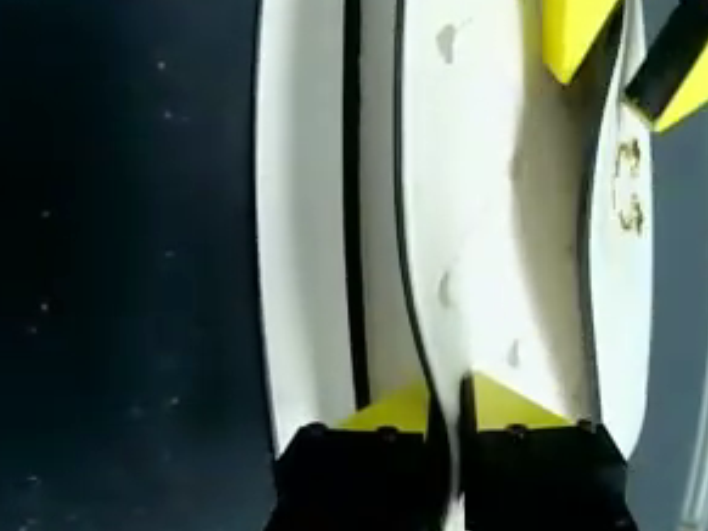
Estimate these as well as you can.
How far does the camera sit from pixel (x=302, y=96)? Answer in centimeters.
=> Its depth is about 12.4 centimeters.
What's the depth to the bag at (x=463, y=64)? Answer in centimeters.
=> The depth is 9.2 centimeters.
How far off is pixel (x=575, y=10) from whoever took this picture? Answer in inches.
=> Around 3.9 inches.
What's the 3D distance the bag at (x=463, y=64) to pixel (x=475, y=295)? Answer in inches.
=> Roughly 1.8 inches in a straight line.
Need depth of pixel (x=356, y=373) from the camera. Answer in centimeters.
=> Roughly 12.8 centimeters from the viewpoint.
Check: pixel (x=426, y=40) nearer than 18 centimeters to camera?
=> yes
